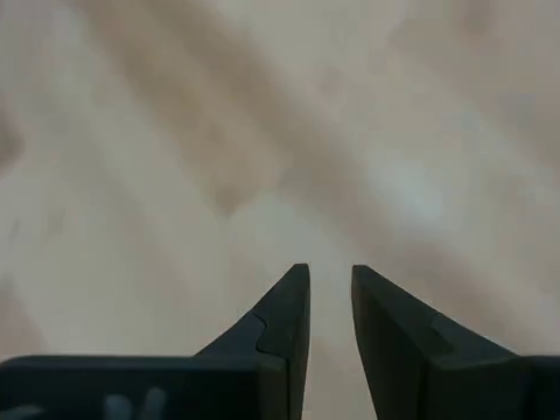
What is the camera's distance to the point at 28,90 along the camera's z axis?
0.989 ft

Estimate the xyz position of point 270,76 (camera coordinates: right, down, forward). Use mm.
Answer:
(-6, -89, 252)

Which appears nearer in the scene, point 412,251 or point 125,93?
point 412,251

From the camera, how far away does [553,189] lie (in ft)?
0.630

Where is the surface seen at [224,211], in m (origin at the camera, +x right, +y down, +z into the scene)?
(-0.034, 0.001, 0.234)

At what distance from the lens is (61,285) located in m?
0.249

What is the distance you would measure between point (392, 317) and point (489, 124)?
0.181 meters

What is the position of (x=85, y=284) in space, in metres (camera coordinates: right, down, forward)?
(-0.124, 0.047, 0.244)

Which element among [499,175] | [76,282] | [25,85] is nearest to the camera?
[499,175]

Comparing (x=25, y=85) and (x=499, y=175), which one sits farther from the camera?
(x=25, y=85)

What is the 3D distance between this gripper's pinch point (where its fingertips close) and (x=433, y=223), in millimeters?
117

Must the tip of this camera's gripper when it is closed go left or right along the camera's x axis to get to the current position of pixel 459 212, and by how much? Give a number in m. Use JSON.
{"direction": "right", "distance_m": 0.082}

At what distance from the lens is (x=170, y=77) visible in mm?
271

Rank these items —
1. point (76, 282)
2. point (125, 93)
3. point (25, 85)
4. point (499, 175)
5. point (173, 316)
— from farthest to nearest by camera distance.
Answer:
point (25, 85) > point (125, 93) > point (76, 282) > point (173, 316) > point (499, 175)

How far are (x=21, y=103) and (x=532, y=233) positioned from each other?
0.362m

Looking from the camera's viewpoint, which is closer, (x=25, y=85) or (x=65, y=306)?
(x=65, y=306)

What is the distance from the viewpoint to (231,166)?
241 millimetres

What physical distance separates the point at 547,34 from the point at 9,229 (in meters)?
0.369

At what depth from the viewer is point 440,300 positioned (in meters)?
0.192

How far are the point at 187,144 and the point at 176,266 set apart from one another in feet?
0.266

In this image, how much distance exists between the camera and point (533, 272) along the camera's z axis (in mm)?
184

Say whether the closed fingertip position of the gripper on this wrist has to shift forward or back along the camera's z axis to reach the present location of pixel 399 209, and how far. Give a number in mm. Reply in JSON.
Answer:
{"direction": "forward", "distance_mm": 100}

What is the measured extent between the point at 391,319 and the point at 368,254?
0.451 ft

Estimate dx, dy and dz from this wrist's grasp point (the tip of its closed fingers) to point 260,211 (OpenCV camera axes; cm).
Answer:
(-2.6, -1.8, 12.0)

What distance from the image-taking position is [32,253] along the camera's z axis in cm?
26.1

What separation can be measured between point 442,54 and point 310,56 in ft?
0.269

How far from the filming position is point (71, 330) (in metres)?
0.238
